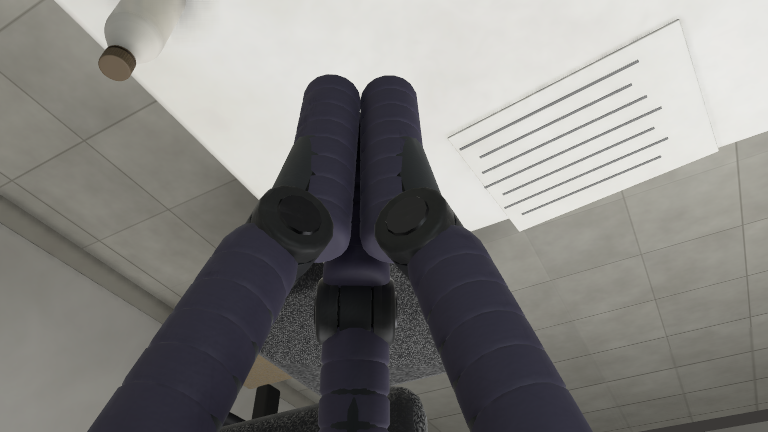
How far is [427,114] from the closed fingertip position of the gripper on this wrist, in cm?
54.0

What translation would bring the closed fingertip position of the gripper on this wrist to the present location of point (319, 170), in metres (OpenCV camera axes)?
(-0.007, 0.011, -0.025)

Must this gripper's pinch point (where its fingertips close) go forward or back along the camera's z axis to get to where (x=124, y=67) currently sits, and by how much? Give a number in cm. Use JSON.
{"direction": "forward", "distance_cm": 32.1}

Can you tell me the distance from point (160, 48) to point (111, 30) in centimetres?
4.2

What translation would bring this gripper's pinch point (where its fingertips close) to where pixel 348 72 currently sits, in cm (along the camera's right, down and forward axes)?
(-3.5, -14.4, 48.3)

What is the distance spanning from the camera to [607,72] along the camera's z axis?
1.997 ft

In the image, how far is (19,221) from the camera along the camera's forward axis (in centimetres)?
184.0

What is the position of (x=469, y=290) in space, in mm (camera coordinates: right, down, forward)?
(12, 11, 77)

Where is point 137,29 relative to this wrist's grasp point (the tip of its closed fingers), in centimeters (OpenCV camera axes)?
(-20.8, -14.3, 33.7)

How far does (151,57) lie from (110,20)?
43mm

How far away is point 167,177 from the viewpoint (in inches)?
69.09

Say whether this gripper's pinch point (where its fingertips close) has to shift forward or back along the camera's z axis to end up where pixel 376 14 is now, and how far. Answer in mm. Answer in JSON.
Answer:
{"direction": "forward", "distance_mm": 432}

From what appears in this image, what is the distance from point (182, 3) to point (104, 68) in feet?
0.421

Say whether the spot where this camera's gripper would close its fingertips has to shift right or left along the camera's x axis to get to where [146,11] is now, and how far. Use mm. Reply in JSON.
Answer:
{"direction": "left", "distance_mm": 206}

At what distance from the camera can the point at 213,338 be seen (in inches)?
2.78

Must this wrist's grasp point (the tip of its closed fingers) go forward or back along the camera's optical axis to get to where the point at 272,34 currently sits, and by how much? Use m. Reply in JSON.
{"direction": "forward", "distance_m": 0.449}

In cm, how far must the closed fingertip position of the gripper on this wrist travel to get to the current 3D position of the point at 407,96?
1.5

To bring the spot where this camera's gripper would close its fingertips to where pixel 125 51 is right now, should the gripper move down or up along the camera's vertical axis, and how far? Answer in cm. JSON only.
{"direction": "up", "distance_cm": 11.9}

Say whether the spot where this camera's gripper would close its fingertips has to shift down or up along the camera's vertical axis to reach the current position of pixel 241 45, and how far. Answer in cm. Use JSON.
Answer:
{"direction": "up", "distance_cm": 16.7}

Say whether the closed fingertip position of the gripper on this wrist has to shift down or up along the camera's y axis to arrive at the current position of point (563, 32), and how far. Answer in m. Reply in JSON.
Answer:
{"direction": "up", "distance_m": 0.178}
